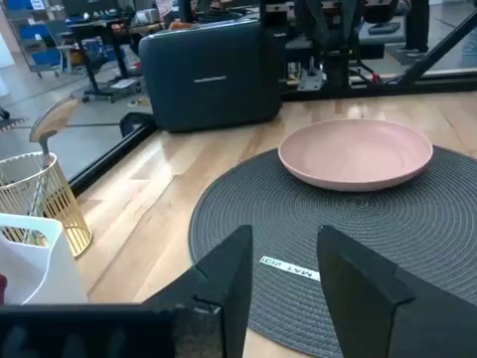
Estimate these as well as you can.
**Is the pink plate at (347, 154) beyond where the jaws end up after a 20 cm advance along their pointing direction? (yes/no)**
Yes.

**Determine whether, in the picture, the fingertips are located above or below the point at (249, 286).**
In the picture, the fingertips are above the point at (249, 286).

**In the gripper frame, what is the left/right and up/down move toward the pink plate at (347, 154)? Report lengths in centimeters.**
Move the gripper 11.6 cm to the right and 6.2 cm down.

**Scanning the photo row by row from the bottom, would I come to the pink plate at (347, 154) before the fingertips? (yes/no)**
No.

